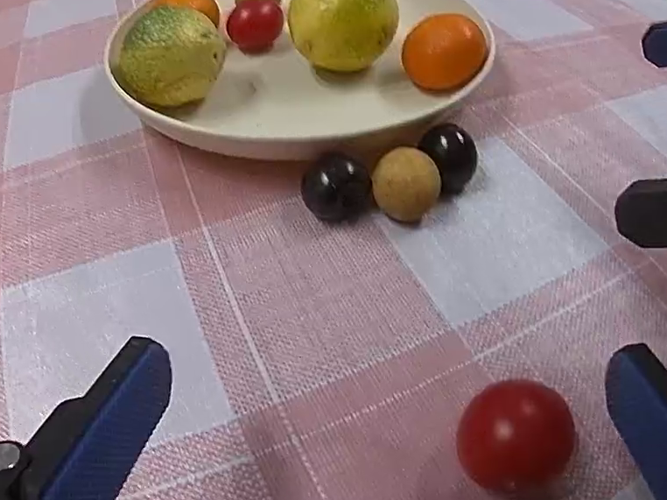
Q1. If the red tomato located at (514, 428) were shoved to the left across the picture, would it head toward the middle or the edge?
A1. The middle

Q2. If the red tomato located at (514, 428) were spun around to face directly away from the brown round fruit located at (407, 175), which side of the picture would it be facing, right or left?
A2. Right

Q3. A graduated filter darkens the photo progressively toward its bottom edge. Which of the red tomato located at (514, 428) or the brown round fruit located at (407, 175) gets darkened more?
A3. The red tomato

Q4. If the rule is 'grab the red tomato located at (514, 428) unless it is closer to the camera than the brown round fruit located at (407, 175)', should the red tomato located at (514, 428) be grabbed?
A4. No

